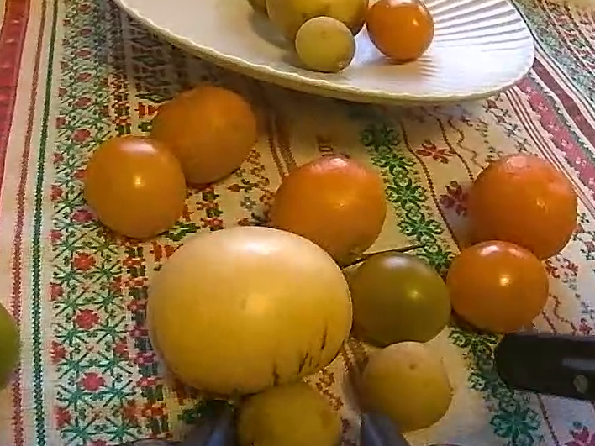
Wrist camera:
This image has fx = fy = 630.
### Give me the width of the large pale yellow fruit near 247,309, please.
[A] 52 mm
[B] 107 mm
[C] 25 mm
[A]

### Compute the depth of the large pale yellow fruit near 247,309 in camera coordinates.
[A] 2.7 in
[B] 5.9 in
[B]

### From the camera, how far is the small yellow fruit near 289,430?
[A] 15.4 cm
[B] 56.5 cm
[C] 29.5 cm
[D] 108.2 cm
[A]

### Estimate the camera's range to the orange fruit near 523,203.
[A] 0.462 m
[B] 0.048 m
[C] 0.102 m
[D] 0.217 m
[D]

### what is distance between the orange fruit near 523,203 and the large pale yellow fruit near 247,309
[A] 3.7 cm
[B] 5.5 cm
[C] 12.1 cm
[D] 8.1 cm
[C]

